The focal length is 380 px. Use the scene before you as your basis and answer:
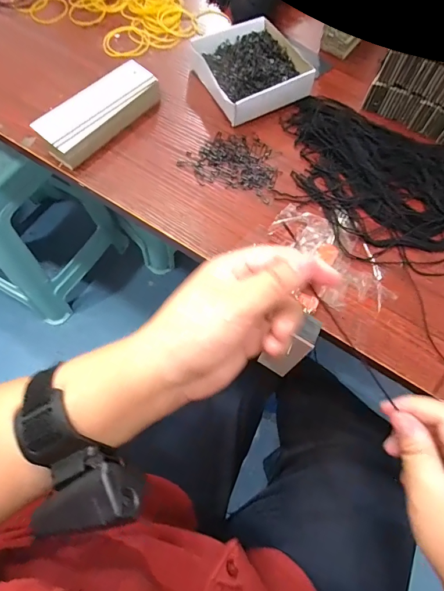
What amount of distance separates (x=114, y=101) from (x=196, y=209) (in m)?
0.135

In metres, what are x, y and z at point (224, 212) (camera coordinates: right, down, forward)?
(0.002, -0.077, 0.354)

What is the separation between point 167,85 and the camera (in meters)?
0.416

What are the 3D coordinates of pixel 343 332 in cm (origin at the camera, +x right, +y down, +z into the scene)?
(9.8, 3.0, 30.8)

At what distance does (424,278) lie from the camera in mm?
331

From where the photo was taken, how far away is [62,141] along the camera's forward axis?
1.132 feet

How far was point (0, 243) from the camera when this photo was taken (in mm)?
764

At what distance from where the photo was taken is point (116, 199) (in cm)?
35.6

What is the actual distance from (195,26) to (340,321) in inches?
15.62

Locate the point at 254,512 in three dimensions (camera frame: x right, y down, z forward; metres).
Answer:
(0.039, 0.266, 0.467)

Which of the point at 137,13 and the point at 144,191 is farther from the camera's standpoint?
the point at 137,13

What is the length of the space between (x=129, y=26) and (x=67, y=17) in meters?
0.076

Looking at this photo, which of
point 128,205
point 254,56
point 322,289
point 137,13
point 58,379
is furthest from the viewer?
point 137,13

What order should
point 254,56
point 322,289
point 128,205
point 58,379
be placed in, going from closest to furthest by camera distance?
point 58,379 → point 322,289 → point 128,205 → point 254,56

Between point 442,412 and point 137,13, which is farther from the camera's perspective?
point 137,13

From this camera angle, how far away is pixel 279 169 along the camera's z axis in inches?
14.77

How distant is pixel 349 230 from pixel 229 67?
226mm

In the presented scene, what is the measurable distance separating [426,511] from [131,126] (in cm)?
40.3

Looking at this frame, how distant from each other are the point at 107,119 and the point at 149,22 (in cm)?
18.2

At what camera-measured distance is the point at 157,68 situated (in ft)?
1.388

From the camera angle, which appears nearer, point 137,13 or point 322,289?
point 322,289

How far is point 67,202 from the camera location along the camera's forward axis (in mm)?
1234

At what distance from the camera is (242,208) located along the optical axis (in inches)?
13.98
